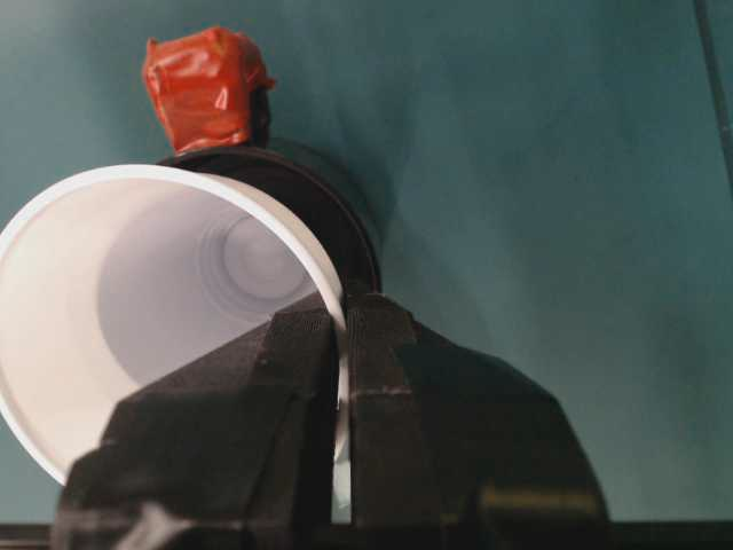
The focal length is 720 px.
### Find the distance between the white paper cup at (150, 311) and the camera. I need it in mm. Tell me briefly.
Measured from the camera, the white paper cup at (150, 311) is 170 millimetres away.

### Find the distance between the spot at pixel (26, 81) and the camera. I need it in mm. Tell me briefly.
Measured from the camera, the spot at pixel (26, 81) is 223 millimetres away.

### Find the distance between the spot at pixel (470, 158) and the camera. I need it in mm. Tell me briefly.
Measured from the camera, the spot at pixel (470, 158) is 230 millimetres away.

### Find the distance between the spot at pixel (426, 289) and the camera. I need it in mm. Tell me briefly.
Measured from the camera, the spot at pixel (426, 289) is 243 millimetres away.

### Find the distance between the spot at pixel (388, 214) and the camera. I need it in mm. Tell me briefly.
Measured from the camera, the spot at pixel (388, 214) is 235 millimetres away.

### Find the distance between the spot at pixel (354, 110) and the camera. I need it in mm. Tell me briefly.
Measured from the camera, the spot at pixel (354, 110) is 226 millimetres away.

